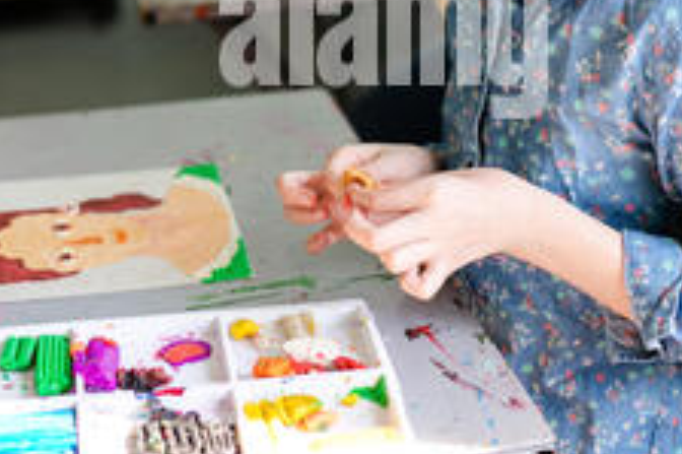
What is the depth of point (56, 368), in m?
1.108
